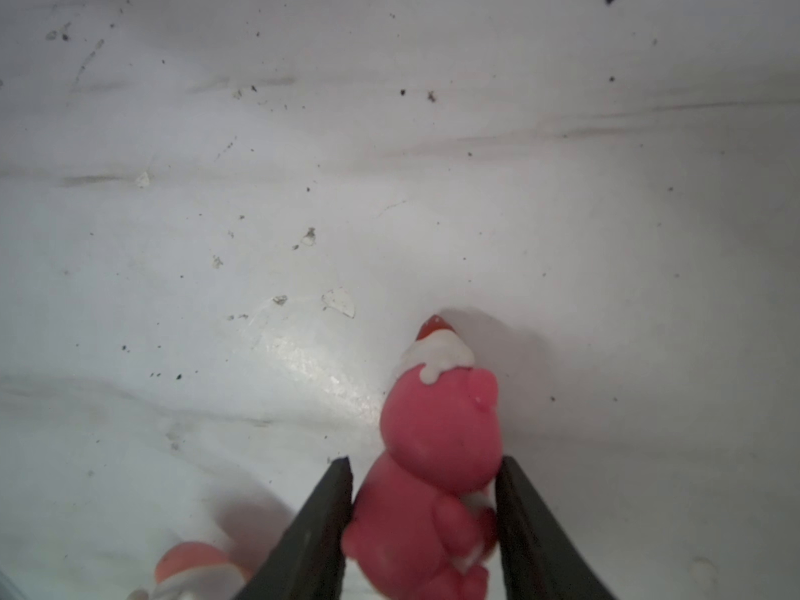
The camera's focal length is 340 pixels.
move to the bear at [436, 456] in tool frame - 0.5 cm to the right, then 1.7 cm up, then 0.7 cm back
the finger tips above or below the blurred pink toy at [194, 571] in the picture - above
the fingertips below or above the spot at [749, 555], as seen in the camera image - above
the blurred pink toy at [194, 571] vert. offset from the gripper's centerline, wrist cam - 3.5 cm down
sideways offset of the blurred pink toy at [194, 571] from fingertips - 6.9 cm to the left
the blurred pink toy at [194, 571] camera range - 10.5 cm
